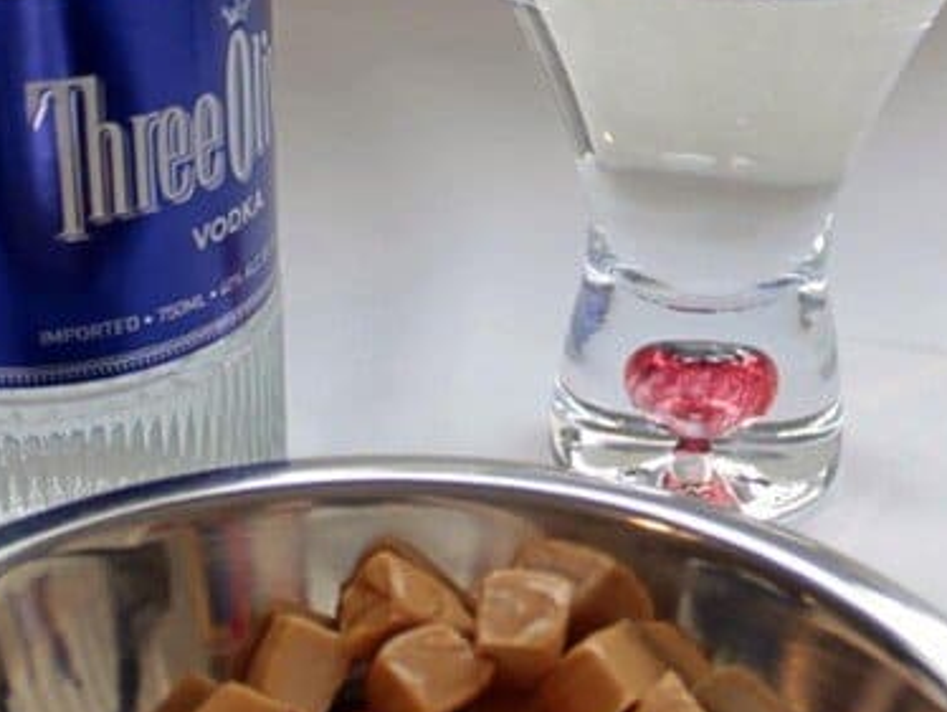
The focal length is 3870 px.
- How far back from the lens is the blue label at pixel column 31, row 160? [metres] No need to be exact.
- The blue label at pixel column 31, row 160 is at a depth of 0.58 meters.
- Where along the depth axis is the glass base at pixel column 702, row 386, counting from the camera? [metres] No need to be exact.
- Looking through the camera, the glass base at pixel column 702, row 386 is about 0.65 meters away.
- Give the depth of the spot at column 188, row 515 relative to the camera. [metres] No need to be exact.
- The estimated depth of the spot at column 188, row 515 from the camera is 0.57 meters.
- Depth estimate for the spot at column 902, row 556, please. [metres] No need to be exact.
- The spot at column 902, row 556 sits 0.64 meters from the camera.
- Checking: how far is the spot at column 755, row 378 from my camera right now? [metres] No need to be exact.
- In camera coordinates, the spot at column 755, row 378 has a depth of 0.65 meters.
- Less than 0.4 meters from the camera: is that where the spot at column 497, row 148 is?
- no
